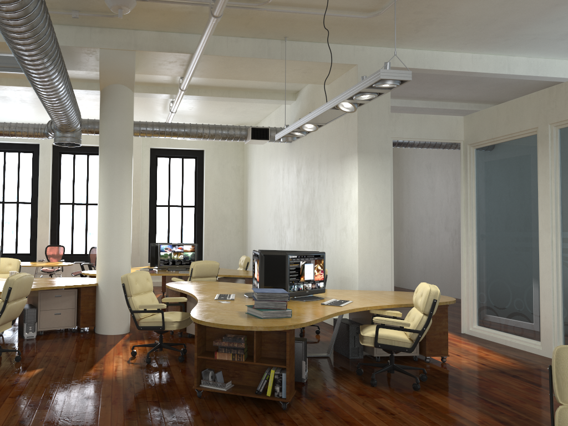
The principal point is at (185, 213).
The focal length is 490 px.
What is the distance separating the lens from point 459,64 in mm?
7820

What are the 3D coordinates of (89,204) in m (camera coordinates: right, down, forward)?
(-2.77, -0.23, 14.06)

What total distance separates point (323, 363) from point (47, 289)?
3.96 m

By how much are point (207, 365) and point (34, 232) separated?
10.1 metres

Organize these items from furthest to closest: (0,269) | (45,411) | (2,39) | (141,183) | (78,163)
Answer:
(78,163)
(141,183)
(0,269)
(2,39)
(45,411)

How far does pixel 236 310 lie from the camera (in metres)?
4.84

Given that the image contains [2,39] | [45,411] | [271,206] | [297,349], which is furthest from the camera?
[271,206]

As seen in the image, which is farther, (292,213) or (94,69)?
(292,213)

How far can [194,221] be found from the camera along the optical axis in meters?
14.5

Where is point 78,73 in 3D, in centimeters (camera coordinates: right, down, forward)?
(-199, -259, 913)

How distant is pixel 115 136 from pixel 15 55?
2239mm

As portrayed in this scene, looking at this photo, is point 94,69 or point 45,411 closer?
point 45,411

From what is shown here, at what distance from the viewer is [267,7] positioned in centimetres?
638

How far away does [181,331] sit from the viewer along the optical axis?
23.2 feet

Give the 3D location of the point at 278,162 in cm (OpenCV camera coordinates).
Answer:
(213, -115, 1126)

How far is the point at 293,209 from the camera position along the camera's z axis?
10233 millimetres

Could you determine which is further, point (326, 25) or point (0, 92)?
point (0, 92)

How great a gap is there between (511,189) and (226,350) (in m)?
5.17

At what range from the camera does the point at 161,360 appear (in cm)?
577

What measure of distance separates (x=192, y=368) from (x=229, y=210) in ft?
29.9

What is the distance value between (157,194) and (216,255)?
26.8 feet

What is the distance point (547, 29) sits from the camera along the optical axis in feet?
22.7

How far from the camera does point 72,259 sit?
45.3 feet
